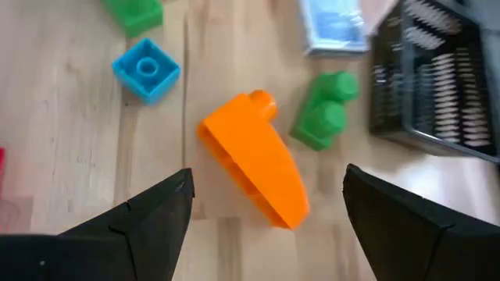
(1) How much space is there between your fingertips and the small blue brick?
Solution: 125 mm
